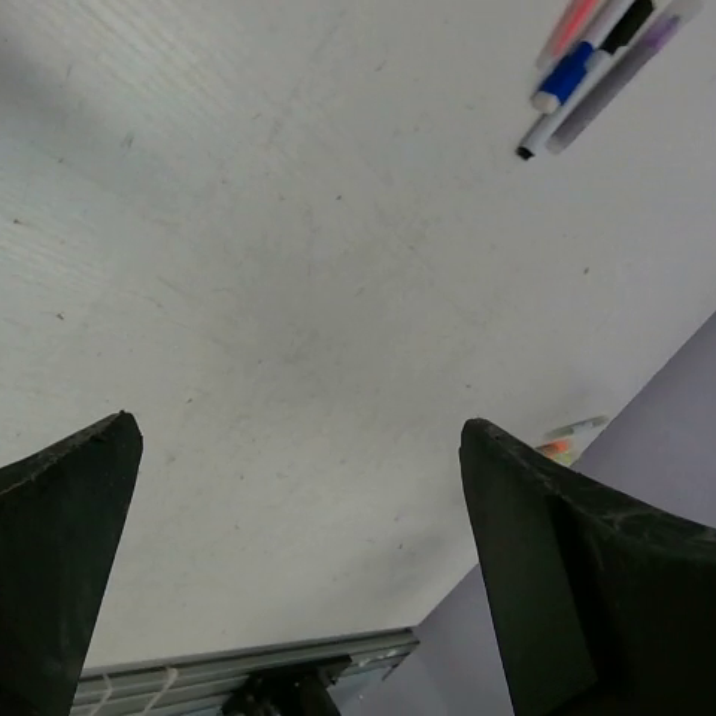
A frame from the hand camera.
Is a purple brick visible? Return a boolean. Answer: False
